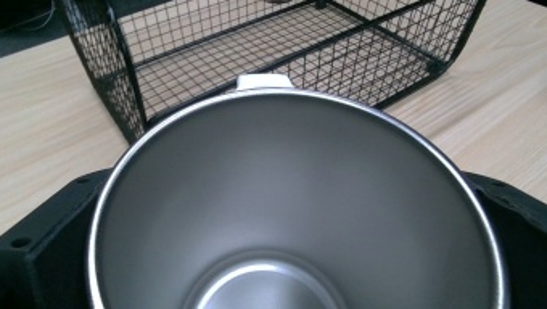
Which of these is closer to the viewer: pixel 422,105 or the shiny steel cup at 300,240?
I'd say the shiny steel cup at 300,240.
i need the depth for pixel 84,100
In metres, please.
Looks like 0.345 metres.
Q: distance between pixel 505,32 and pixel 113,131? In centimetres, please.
About 46.9 centimetres.
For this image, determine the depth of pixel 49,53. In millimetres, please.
About 400 millimetres.
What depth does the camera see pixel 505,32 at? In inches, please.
17.6 inches, roughly.
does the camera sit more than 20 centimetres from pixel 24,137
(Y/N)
Y
